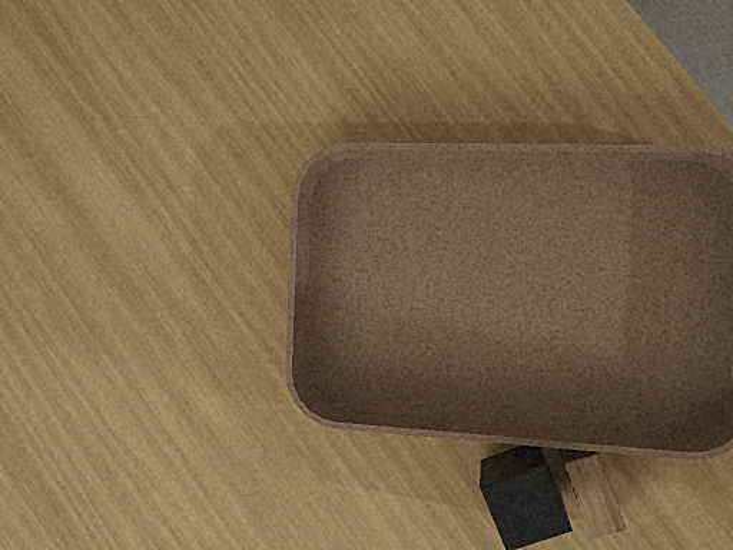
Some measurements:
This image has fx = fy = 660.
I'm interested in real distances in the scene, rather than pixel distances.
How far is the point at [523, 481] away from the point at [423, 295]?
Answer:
0.124 m
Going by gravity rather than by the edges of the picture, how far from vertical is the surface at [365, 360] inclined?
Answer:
90°
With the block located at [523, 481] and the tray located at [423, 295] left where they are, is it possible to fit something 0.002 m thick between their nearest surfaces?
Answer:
yes
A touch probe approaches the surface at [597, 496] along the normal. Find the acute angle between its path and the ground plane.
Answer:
90°
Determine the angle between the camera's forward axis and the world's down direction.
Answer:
10°
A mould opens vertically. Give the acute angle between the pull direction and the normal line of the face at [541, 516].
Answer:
0°
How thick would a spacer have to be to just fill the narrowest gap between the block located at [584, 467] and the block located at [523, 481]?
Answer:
0.008 m
